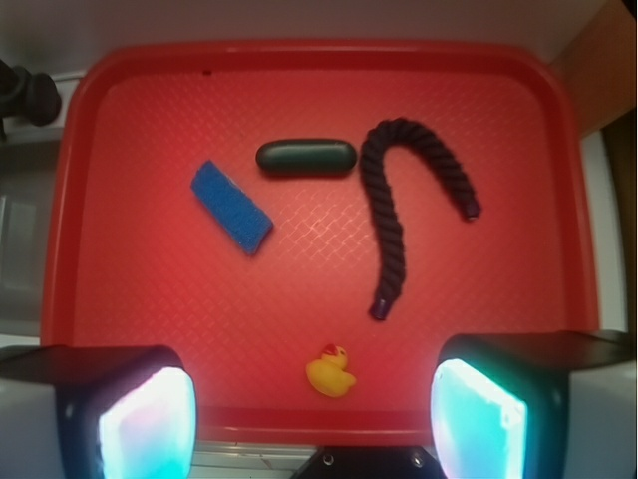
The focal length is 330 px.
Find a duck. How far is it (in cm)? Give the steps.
Pixel: (326, 374)
Edges: (316, 389), (347, 358)
Size in pixels = √((347 − 316)² + (389 − 358)²) = 44 px
Actual size ≈ 2.9 cm
Distance from the camera = focal length × actual size / size in pixels = 330 × 2.9 / 44 = 21.8 cm
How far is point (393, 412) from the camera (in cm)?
22.6
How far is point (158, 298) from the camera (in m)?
0.24
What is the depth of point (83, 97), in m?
0.26
